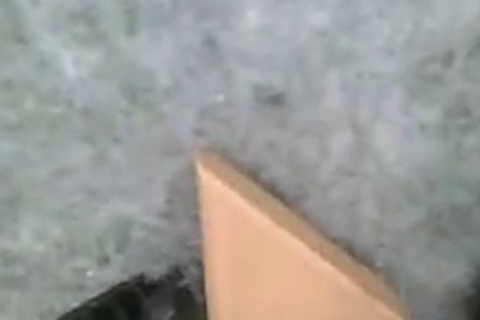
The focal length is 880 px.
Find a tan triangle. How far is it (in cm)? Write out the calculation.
Position in the image: (278, 305)
Opposite edges: (208, 313), (398, 297)
Span in the image = √((398 − 208)² + (313 − 297)²) = 191 px
Real span ≈ 2.5 cm
Distance from the camera = focal length × real span / span in the image = 880 × 2.5 / 191 = 11.5 cm
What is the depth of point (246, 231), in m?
0.108
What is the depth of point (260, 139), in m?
0.109
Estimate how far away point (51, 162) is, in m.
0.110
